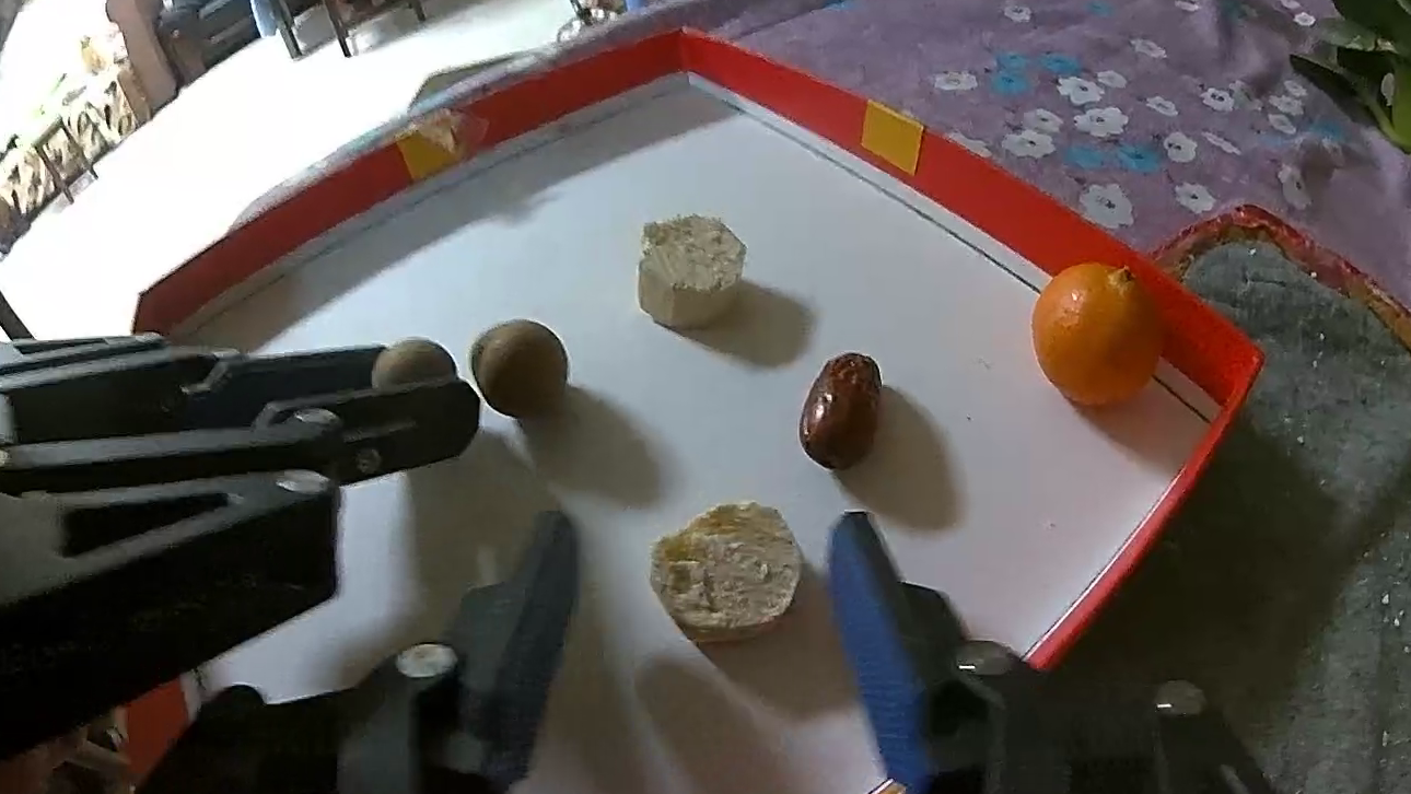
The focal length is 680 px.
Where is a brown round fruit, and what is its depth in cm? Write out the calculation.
Location: (520, 360)
Edge pixels: (506, 323), (536, 414)
Size in the image = sqrt((536 - 506)**2 + (414 - 323)**2) = 96 px
Actual size ~ 2.2 cm
Distance from the camera = focal length * actual size / size in the image = 680 * 2.2 / 96 = 15.6 cm
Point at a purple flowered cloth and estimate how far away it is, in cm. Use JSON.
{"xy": [1152, 108], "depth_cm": 24.3}
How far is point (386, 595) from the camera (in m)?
0.137
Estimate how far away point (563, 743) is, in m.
0.114
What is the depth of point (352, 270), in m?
0.223
